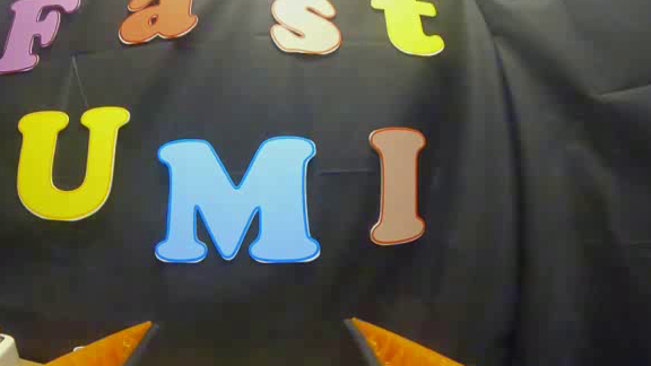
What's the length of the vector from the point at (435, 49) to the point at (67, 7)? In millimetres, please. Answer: 923mm or so.
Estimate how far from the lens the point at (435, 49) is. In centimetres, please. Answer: Estimated at 83.3cm.
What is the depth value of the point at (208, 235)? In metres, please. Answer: Looks like 0.693m.
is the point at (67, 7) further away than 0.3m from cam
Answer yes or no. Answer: Yes.
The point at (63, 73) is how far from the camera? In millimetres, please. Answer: Roughly 645mm from the viewpoint.
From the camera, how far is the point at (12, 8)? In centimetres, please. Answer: It's about 60.8cm away.
